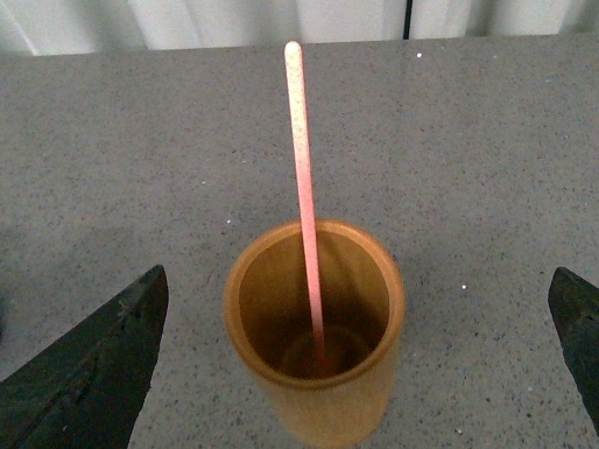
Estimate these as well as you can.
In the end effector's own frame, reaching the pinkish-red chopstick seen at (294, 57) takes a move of 0.6in left, 0.7in up and 4.3in forward.
